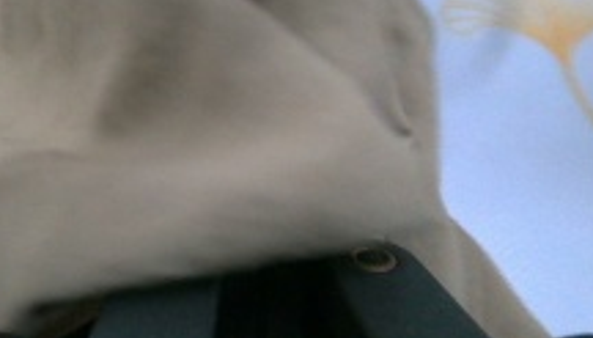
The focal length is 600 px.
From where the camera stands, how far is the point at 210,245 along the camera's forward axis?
0.071 m

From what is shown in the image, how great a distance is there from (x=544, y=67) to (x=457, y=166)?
40mm

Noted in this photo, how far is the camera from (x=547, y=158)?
0.471 ft

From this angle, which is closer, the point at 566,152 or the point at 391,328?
the point at 391,328

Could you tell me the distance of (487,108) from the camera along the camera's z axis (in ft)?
0.480

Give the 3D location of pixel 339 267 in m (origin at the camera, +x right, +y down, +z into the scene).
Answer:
(0.005, 0.012, 0.072)

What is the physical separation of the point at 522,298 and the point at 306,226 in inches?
2.71

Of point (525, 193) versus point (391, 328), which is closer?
point (391, 328)

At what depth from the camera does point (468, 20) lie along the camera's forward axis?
6.19 inches

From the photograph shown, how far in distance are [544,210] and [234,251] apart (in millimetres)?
89

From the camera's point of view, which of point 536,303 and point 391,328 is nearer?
point 391,328

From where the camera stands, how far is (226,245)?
72 millimetres

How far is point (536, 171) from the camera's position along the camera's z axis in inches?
5.56

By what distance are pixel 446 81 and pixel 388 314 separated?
0.095m

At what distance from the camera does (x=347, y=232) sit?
3.03 inches

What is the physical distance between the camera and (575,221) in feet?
0.452

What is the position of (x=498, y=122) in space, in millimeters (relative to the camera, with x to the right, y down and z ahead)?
(45, -11, 145)
